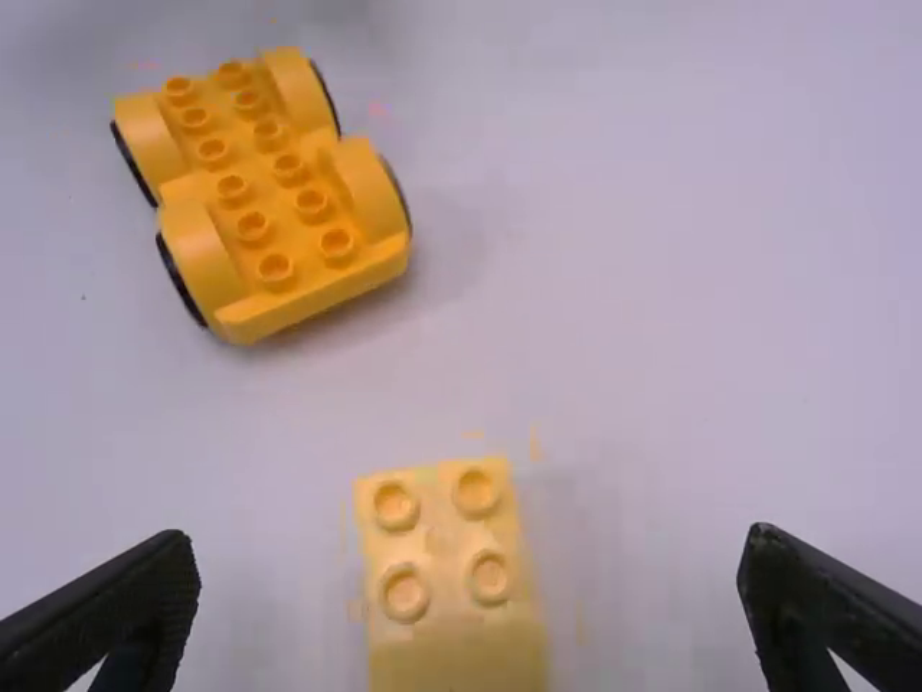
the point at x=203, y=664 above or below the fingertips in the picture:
below
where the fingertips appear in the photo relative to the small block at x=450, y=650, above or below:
above
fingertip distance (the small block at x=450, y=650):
0.016 meters
